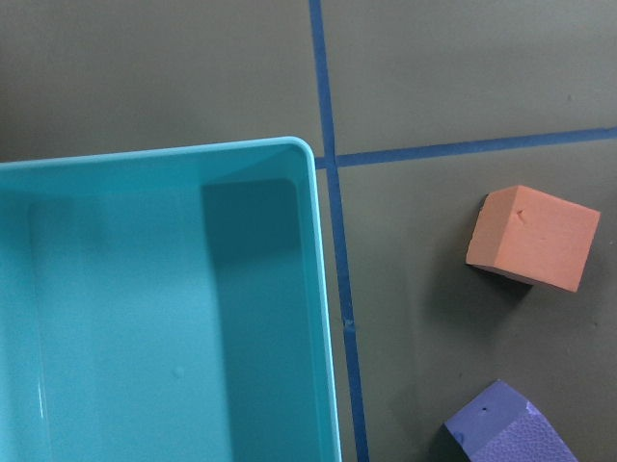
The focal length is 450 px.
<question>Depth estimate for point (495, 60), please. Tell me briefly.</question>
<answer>Its depth is about 37.5 cm.</answer>
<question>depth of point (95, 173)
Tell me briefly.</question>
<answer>Roughly 29.3 cm.</answer>
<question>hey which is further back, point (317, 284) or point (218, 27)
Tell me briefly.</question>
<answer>My answer is point (218, 27).</answer>
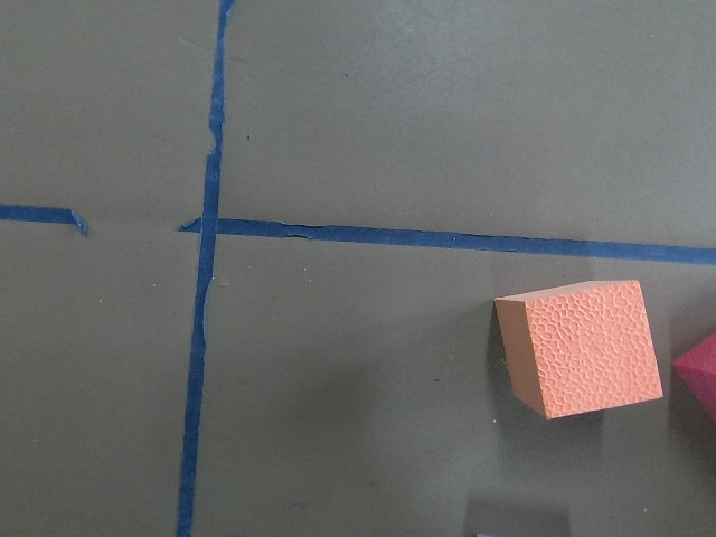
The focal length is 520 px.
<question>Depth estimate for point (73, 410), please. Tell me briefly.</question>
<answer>Its depth is about 32.7 cm.</answer>
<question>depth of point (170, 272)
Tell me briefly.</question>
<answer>Roughly 32.8 cm.</answer>
